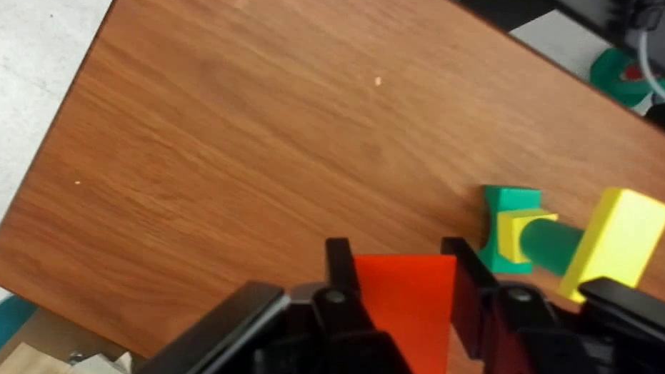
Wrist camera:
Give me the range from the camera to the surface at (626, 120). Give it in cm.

It's roughly 41.2 cm from the lens.

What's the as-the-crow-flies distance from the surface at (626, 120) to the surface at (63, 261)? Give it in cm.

Just about 44.2 cm.

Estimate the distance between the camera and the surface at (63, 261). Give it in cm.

I'd say 38.7 cm.

